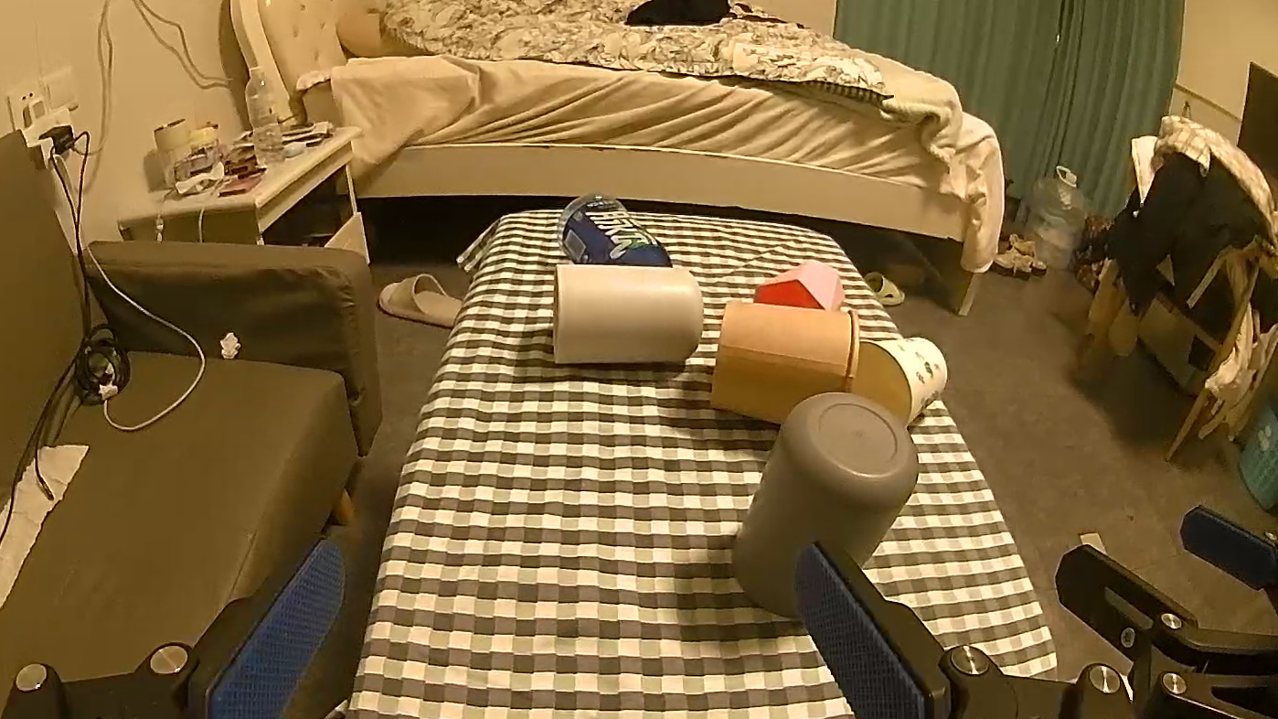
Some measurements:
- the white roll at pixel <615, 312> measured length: 4 in
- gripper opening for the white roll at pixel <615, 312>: 3 in
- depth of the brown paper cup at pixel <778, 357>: 13 in
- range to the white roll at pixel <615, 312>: 15 in
